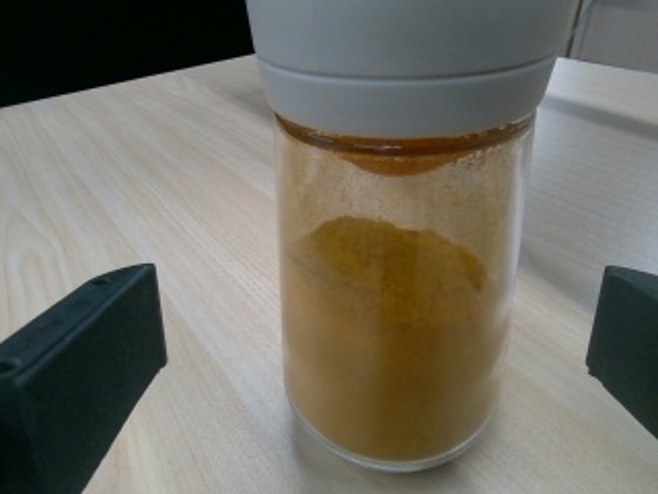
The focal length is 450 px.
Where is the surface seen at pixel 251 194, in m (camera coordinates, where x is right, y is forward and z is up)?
(-0.045, 0.262, 0.031)

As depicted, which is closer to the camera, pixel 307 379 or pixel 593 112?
pixel 307 379

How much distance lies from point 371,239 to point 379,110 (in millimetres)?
27

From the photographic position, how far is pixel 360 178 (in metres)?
0.09

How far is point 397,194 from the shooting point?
0.286ft

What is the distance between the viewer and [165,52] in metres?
0.57

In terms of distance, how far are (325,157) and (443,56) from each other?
0.092 feet

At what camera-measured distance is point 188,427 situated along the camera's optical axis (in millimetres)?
143

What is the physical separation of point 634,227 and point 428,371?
170mm

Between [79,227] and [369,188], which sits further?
[79,227]

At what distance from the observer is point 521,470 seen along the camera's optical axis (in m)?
0.12

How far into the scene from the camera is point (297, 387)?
129 millimetres

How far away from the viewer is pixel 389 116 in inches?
3.07

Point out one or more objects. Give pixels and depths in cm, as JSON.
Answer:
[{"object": "jar", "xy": [397, 309], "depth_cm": 9.9}, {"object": "white cap", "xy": [408, 62], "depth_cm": 7.2}]

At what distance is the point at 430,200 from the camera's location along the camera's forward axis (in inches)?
3.46

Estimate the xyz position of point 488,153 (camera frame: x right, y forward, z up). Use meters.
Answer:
(0.030, 0.085, 0.018)

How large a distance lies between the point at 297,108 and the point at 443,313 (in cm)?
5.4

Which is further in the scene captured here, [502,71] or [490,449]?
[490,449]
